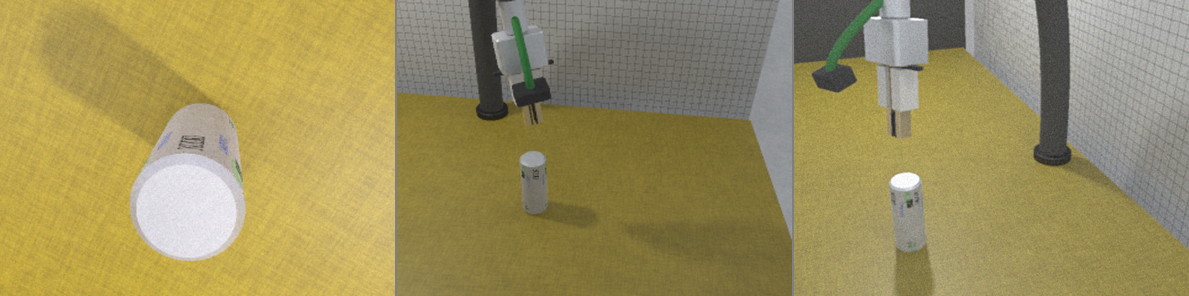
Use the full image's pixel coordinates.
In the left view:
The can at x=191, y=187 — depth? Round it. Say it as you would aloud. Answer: Eight inches.
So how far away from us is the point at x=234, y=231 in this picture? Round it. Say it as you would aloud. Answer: Eight inches.
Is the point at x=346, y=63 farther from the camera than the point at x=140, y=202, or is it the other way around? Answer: The point at x=346, y=63.
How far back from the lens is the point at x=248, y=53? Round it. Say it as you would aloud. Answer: Twelve inches.
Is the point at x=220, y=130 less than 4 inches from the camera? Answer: No.
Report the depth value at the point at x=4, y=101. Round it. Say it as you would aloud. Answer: Thirteen inches.
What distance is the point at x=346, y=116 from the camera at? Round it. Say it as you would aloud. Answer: Twelve inches.
